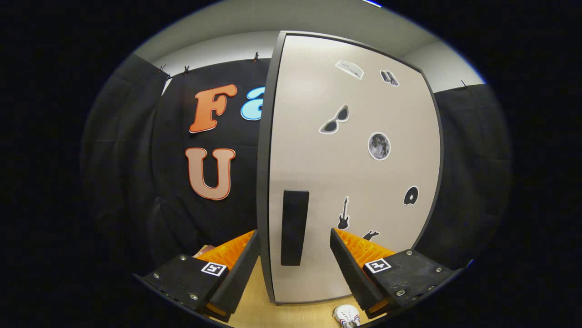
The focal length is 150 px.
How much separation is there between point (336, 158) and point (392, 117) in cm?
12.4

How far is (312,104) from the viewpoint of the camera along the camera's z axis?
169 mm

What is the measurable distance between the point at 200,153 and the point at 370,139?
29.22 inches

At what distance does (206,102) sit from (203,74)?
0.997 feet

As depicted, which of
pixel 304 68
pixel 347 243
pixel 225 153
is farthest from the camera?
pixel 225 153

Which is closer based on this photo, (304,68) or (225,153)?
(304,68)

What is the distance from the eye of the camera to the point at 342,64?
16.6 cm

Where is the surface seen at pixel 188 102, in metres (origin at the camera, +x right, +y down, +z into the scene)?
(-0.645, -0.464, 0.635)

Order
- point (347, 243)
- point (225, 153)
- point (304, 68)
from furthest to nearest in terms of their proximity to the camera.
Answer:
1. point (225, 153)
2. point (304, 68)
3. point (347, 243)

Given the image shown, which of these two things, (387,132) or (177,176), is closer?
(387,132)

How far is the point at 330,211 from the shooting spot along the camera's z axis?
0.186 metres

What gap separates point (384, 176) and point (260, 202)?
175 millimetres

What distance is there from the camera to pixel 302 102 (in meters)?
0.167

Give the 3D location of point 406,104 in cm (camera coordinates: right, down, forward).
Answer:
(19.2, -13.1, 18.0)

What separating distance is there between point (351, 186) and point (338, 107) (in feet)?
0.391

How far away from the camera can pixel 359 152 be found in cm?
18.1

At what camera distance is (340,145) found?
6.97 inches

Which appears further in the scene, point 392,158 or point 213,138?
point 213,138

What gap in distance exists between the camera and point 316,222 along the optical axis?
18.5 cm

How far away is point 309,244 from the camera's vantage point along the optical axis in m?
0.190

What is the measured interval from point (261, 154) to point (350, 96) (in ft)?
0.490

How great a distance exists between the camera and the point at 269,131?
0.167m

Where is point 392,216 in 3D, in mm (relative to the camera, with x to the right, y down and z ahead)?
(160, 89, 199)
